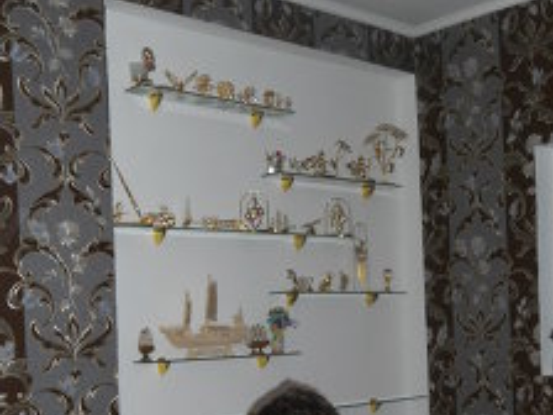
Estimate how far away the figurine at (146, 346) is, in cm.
271.5
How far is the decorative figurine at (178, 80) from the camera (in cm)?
274.8
